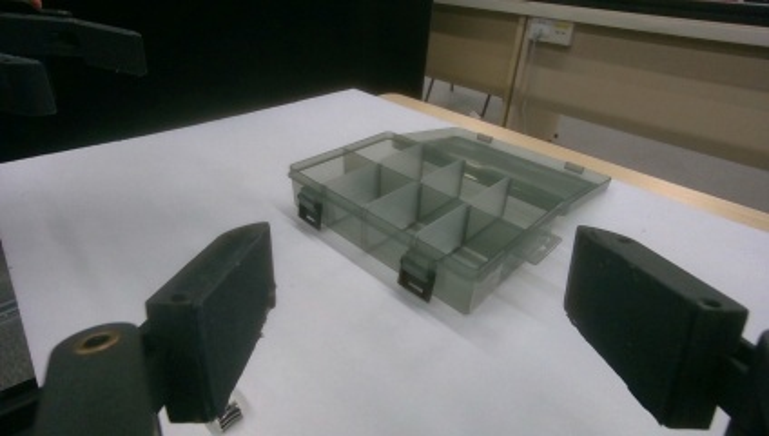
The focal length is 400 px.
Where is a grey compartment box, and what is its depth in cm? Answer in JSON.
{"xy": [445, 198], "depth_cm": 31.5}
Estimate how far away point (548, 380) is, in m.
0.223
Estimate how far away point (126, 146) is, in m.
0.463
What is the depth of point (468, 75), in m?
1.906
